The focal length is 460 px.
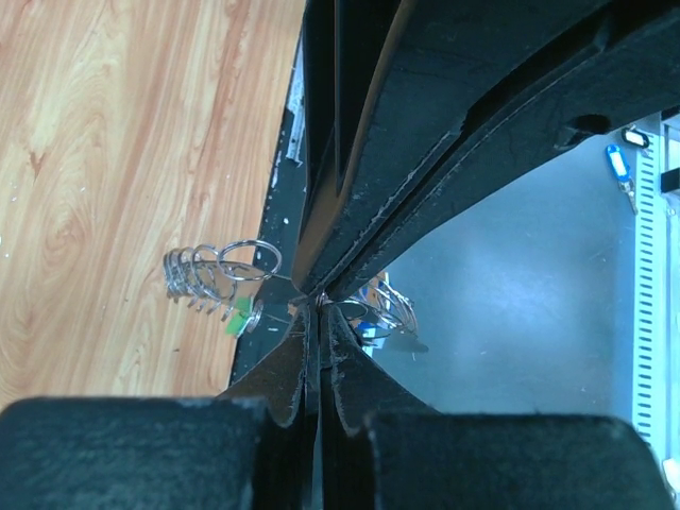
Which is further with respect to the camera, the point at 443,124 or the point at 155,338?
the point at 155,338

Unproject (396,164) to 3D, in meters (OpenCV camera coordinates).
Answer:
(0.010, -0.017, 0.085)

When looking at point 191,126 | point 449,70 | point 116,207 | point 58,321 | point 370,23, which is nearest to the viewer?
point 449,70

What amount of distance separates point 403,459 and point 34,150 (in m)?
0.462

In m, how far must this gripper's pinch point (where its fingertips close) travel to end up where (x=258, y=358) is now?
0.289

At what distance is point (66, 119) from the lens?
1.319ft

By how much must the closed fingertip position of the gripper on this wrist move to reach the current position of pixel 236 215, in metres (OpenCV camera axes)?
(-0.092, -0.057, 0.288)

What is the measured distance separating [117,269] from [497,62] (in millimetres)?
398

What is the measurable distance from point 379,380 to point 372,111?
0.049 m

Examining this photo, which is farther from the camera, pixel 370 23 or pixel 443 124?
pixel 370 23

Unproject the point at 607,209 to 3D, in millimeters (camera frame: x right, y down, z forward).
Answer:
(337, -57, 589)

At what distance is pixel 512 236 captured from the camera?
1.755 feet

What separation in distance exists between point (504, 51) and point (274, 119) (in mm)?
429

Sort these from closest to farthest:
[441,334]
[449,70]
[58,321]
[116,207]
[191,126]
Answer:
1. [449,70]
2. [58,321]
3. [116,207]
4. [191,126]
5. [441,334]

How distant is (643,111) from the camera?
2.80 inches

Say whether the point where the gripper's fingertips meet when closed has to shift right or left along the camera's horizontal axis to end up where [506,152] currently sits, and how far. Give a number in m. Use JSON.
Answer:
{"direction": "right", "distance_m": 0.037}

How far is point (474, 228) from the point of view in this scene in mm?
520

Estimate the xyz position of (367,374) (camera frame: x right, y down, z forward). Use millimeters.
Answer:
(5, 23, 90)

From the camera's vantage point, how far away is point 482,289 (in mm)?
509

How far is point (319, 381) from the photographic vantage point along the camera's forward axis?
0.088 meters

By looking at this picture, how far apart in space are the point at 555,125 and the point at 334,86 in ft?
0.195

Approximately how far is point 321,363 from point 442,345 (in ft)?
1.333

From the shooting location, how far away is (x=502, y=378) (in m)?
0.497

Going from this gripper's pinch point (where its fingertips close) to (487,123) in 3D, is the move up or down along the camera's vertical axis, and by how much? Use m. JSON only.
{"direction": "up", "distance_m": 0.040}

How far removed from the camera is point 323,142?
0.406ft

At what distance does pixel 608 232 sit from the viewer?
0.583 meters

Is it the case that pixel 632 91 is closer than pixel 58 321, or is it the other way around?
pixel 632 91
